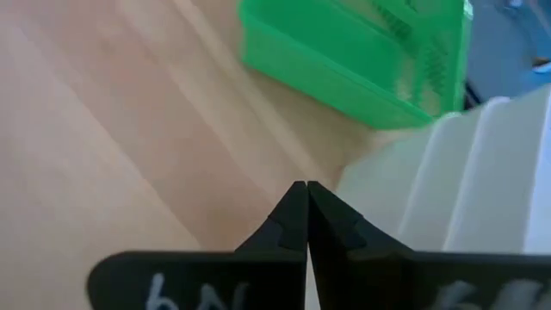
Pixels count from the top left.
From the surface at (107, 72) to the surface at (133, 212) it is 8.6 cm.
The image puts the surface at (306, 133) at a depth of 20.9 cm.
Looking through the camera, the surface at (198, 164) is about 17.6 cm away.
Judging by eye, the surface at (289, 136) is 20.4 cm from the camera.
The surface at (199, 147) appears at a camera distance of 17.9 cm.
